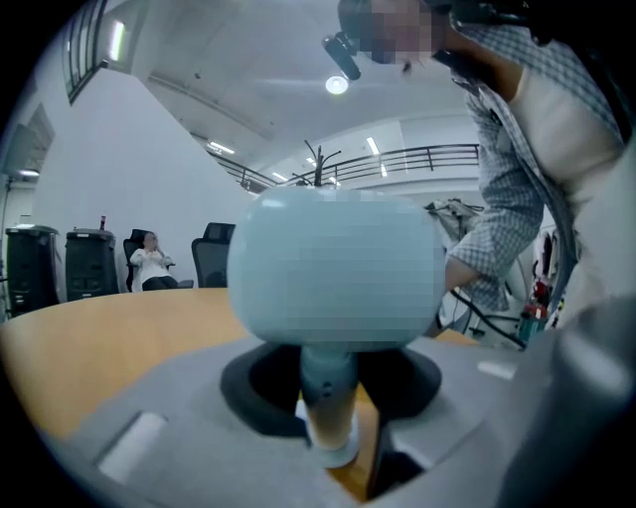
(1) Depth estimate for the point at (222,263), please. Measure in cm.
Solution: Along the camera's viewing axis, the point at (222,263) is 104.4 cm out.
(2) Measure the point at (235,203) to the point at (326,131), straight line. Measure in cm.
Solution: The distance separating the point at (235,203) and the point at (326,131) is roughly 334.5 cm.
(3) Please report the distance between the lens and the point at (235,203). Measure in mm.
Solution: The point at (235,203) appears at a camera distance of 2333 mm.
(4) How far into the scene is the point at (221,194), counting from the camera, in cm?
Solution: The distance between the lens and the point at (221,194) is 208.6 cm.
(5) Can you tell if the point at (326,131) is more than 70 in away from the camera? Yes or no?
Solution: Yes.
